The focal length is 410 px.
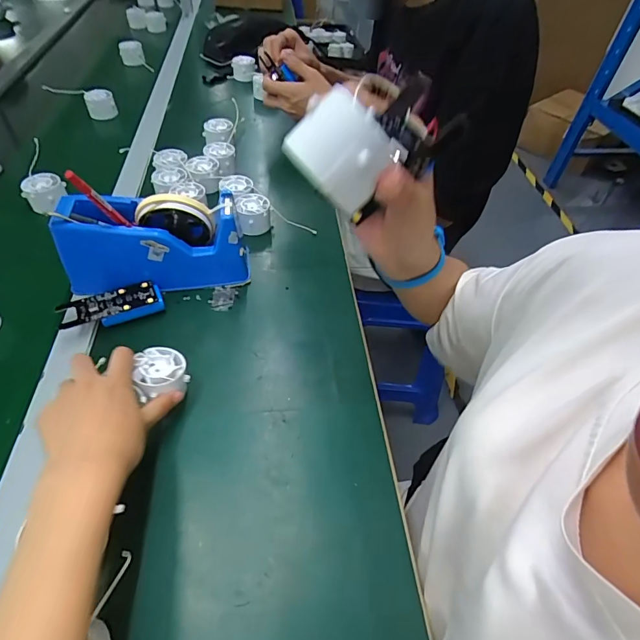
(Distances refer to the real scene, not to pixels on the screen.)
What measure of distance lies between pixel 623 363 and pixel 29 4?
76.04 inches

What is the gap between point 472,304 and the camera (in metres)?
0.36

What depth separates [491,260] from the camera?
8.160 feet

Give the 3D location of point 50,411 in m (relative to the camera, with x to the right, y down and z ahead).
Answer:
(-0.200, 0.068, 0.303)

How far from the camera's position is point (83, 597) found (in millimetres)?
207

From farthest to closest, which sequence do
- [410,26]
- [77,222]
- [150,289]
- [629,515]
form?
[410,26] > [150,289] > [77,222] > [629,515]

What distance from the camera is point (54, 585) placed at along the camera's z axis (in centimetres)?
20.5

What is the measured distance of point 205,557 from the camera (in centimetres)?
31.5

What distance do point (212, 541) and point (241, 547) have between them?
2.4 centimetres

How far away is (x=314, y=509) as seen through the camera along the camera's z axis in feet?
1.12

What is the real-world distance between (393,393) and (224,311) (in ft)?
2.46

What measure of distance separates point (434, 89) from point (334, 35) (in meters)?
1.23

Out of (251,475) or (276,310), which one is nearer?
(251,475)

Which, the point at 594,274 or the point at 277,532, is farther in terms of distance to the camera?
the point at 277,532

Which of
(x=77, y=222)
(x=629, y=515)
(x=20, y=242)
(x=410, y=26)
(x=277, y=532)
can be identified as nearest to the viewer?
(x=629, y=515)

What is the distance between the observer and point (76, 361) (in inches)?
13.51

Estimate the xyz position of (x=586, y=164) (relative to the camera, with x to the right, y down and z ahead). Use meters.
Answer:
(1.495, -0.870, 2.278)

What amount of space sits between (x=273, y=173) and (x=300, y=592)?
0.62 meters

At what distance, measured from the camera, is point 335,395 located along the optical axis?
1.366ft

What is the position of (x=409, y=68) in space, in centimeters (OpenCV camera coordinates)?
(14.0, -39.1, 63.2)

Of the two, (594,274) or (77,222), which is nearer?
(594,274)

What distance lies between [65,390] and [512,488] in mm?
326

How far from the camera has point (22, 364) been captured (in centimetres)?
81.4
